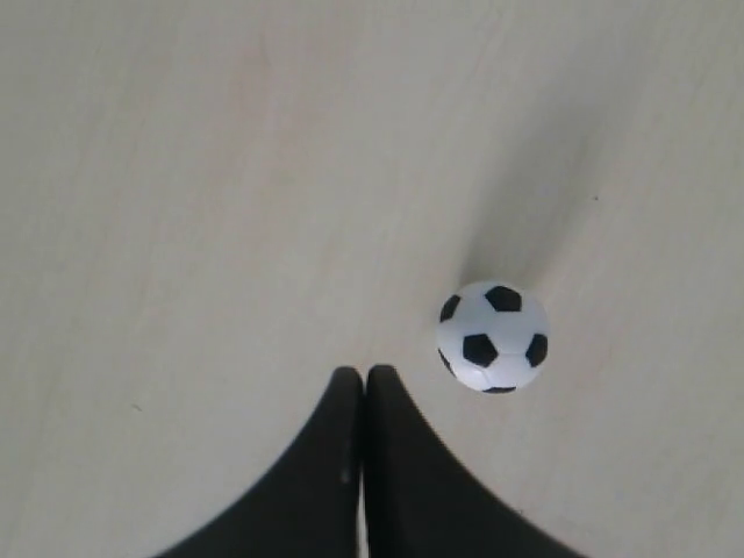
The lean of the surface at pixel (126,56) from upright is 90 deg.
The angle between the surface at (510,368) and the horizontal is 8 deg.
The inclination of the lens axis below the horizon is 78 deg.
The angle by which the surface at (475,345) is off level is 32 deg.
